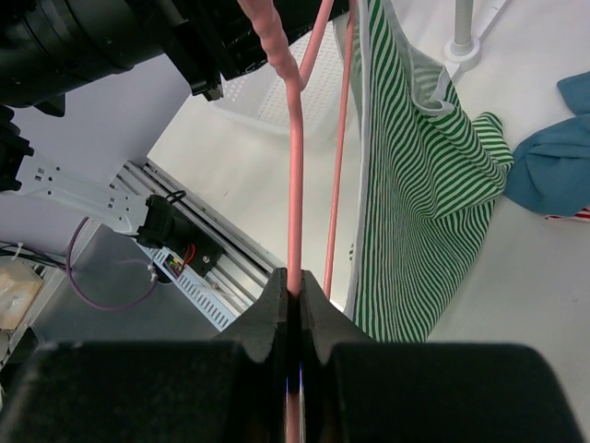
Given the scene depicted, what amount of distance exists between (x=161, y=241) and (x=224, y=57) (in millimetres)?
502

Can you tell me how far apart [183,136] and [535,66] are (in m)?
0.698

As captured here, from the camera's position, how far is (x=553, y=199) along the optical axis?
18.66 inches

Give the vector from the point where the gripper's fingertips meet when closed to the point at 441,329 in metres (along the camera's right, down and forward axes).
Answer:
(0.202, 0.126, 0.356)

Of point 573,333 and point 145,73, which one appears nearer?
point 573,333

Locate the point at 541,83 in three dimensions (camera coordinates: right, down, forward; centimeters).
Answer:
(37.3, -21.7, 54.7)

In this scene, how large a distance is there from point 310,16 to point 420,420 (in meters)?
0.222

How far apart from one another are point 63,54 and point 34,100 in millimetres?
46

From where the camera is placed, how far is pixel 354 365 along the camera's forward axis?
32mm

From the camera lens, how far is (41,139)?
0.731m

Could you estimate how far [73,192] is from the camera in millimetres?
499

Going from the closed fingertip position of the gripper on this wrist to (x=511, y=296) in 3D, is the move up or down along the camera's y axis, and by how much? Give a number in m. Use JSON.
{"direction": "down", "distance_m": 0.077}

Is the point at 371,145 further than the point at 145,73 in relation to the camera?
No

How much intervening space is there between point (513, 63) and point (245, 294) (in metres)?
0.590

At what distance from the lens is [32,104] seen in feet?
0.723

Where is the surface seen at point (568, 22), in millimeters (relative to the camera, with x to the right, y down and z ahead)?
(421, -316, 558)

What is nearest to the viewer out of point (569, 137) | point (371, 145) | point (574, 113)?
point (371, 145)

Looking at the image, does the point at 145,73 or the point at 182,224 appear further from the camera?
the point at 145,73

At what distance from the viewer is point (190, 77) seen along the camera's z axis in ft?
0.667

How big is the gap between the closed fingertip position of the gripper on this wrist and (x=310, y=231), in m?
0.485

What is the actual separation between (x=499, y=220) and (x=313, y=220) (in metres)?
0.288

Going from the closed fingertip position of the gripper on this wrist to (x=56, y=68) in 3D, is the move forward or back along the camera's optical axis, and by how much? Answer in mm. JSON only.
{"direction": "forward", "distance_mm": 45}

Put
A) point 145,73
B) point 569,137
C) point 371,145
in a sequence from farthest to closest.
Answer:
point 145,73 > point 569,137 > point 371,145

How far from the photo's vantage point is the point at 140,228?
0.605m

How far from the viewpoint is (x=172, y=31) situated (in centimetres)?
18.1

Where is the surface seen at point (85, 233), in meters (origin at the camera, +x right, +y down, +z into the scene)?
(-0.523, 0.021, 0.877)

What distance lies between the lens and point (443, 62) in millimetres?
625
